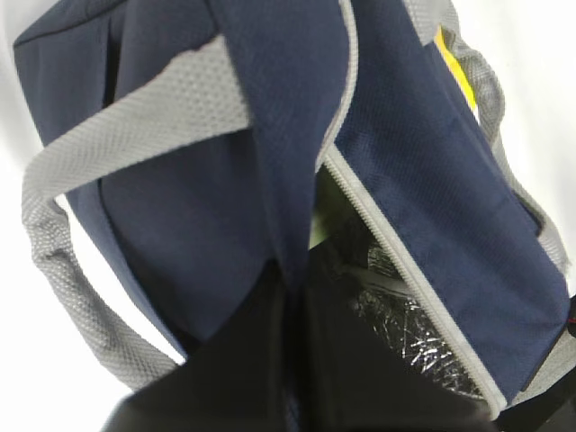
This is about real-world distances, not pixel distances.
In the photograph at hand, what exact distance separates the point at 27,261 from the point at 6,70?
4.78 inches

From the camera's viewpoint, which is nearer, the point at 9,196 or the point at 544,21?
the point at 9,196

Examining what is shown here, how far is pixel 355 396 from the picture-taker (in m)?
0.06

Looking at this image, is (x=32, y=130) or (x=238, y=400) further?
(x=32, y=130)

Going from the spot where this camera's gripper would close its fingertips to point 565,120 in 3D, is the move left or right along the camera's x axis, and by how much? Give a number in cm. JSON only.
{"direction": "right", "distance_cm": 28.1}

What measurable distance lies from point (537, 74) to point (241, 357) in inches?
18.48

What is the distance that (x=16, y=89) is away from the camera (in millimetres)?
278

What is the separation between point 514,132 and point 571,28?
124 millimetres

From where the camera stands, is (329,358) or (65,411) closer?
(329,358)

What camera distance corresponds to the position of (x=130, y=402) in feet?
0.18

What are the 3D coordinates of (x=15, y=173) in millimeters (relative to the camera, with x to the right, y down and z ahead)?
(-173, -18, 284)

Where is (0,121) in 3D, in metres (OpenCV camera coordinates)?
(-0.179, -0.050, 0.278)

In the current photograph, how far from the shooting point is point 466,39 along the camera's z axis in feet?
1.33

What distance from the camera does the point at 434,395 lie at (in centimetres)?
6.1

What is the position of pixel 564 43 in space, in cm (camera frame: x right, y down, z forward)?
(27.5, -15.7, 44.3)

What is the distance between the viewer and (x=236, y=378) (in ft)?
0.21

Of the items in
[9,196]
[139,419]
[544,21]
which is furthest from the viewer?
[544,21]

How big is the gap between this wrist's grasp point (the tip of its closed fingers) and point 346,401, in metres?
0.06

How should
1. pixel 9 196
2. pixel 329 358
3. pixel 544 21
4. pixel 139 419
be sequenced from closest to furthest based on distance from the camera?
pixel 139 419 → pixel 329 358 → pixel 9 196 → pixel 544 21

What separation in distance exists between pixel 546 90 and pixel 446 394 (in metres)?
0.47

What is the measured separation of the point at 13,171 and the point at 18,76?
59mm

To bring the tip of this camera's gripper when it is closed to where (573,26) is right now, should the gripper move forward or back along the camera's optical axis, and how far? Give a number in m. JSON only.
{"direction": "forward", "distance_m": 0.324}

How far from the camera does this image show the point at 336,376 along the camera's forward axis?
0.07m

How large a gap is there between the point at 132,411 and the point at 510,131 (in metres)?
0.46

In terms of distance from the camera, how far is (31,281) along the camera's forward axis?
0.968ft

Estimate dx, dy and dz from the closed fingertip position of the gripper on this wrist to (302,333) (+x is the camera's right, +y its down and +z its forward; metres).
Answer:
(0.001, -0.003, -0.025)

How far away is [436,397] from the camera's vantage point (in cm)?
6.1
